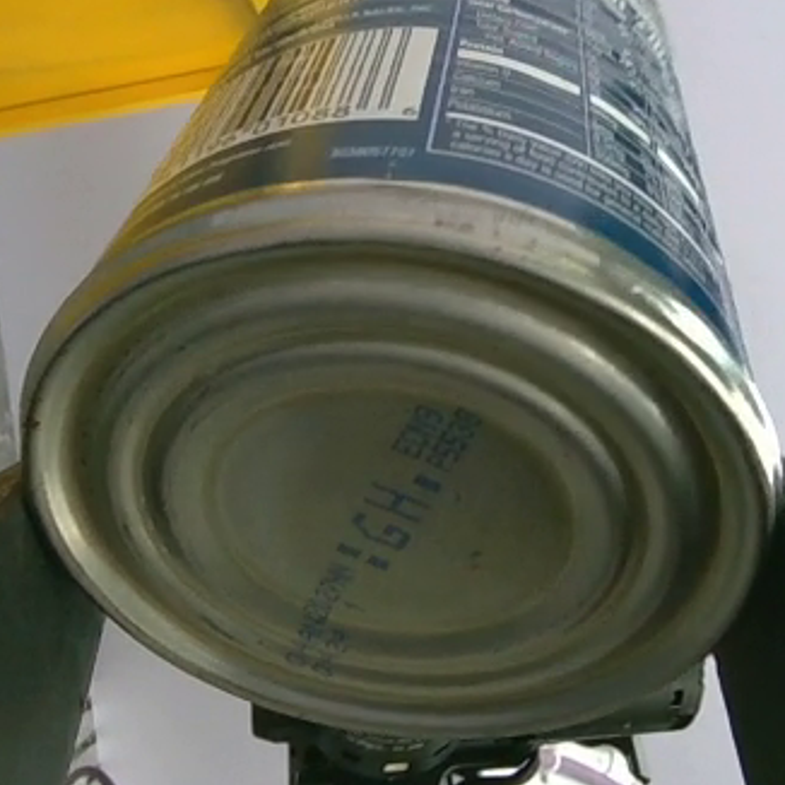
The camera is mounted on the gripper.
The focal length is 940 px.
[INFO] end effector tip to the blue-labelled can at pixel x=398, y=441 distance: 5 cm
